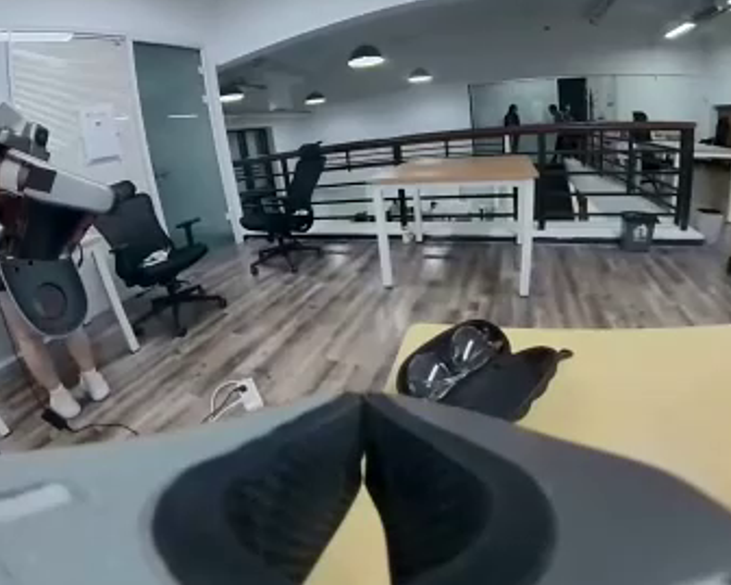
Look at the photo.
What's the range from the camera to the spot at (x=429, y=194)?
approx. 337.2 cm
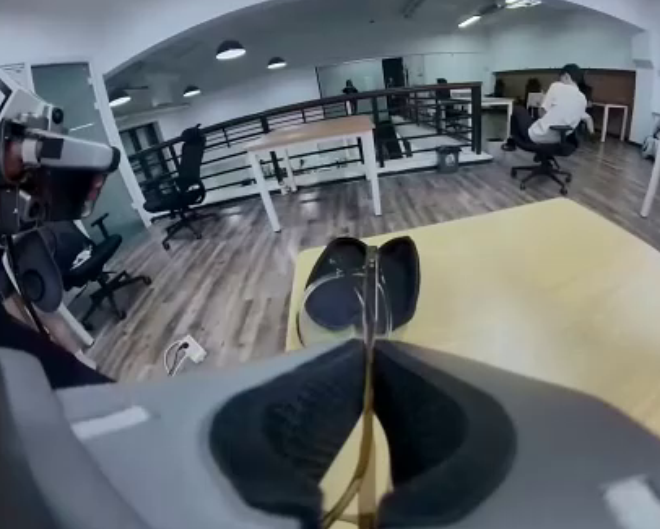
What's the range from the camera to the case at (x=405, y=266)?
approx. 32.6 cm
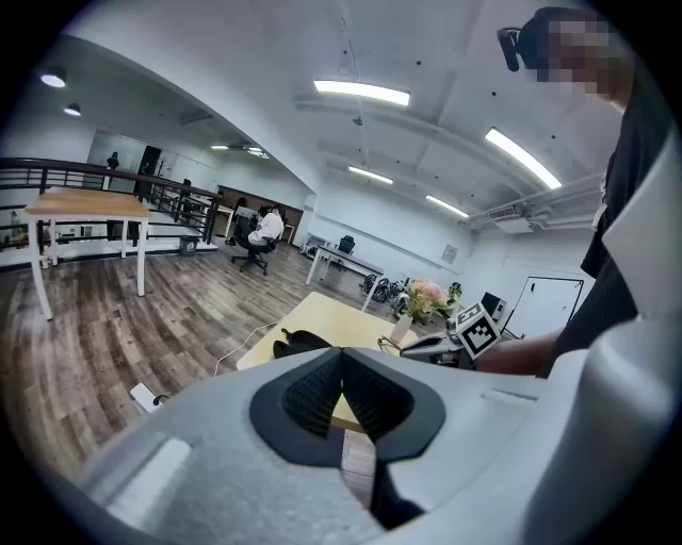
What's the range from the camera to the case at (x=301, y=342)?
approx. 42.7 cm
